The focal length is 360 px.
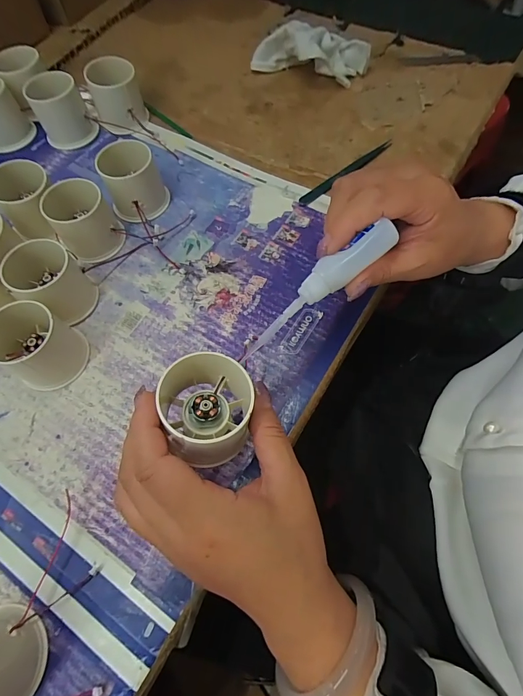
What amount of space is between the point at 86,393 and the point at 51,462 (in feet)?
0.180

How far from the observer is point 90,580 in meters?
0.229

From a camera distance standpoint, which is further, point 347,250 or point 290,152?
point 290,152

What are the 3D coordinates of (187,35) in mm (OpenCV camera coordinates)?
(-99, -417, 476)

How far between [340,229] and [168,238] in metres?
0.196

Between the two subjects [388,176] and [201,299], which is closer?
[388,176]

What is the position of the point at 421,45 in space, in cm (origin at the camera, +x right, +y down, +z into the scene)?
(20.5, -38.8, 45.8)

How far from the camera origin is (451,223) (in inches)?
8.63

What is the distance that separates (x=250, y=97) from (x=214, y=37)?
0.447 feet

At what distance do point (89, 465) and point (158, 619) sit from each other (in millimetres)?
110

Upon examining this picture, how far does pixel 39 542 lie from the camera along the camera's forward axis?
239mm

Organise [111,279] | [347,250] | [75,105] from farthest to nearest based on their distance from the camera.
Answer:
[75,105], [111,279], [347,250]

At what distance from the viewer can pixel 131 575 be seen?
0.756 ft

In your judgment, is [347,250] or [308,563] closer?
[308,563]

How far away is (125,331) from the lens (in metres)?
0.306

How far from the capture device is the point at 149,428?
6.97 inches

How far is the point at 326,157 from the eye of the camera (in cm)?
38.2

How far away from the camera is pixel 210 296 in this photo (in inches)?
12.39

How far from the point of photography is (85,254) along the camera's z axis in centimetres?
32.8

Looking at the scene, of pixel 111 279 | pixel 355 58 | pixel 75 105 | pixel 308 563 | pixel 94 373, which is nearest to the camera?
pixel 308 563

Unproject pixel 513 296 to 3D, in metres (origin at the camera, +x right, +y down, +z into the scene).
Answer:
(0.231, -0.047, 0.328)

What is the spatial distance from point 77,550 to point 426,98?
1.812 ft

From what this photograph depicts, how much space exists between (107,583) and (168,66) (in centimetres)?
55.1
